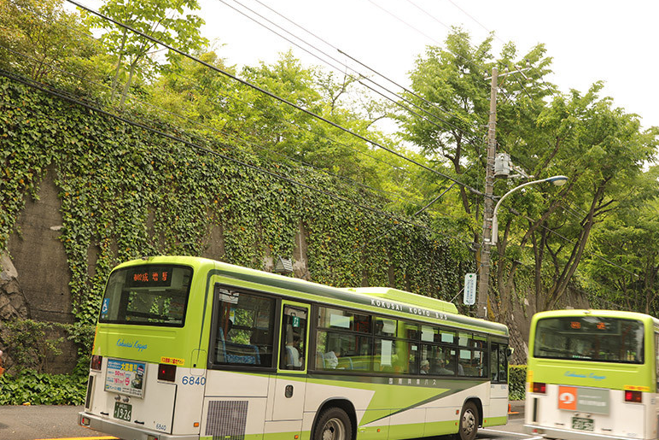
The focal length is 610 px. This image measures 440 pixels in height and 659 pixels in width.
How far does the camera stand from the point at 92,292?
46.3 ft

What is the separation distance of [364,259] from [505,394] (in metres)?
8.90

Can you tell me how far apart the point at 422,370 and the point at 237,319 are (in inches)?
190

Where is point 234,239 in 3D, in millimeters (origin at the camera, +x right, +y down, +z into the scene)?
(-2669, 558, 17234)

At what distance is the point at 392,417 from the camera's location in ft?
34.8

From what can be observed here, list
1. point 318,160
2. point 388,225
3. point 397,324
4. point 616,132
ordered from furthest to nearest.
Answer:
point 318,160, point 388,225, point 616,132, point 397,324

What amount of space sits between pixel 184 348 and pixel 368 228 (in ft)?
51.5

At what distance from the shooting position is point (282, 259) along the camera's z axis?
725 inches

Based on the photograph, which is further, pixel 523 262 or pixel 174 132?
pixel 523 262

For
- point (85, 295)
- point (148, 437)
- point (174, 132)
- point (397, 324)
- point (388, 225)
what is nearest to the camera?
point (148, 437)

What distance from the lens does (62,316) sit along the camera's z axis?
13.8 m

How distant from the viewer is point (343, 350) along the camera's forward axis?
9.62 metres

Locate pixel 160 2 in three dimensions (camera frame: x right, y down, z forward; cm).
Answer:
(-527, -678, 1944)

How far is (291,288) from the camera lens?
8.79 metres

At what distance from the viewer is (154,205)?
1555 cm

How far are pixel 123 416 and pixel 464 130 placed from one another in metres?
16.2

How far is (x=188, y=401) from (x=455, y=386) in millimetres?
6929

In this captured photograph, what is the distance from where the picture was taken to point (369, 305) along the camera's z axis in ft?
33.7

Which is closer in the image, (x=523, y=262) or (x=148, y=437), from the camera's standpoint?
(x=148, y=437)

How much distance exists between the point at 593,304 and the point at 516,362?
49.2ft

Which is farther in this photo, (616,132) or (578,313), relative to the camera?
(616,132)

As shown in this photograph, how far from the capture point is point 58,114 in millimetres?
13993

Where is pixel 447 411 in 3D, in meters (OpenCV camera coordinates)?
(2.43, 3.93, 12.29)
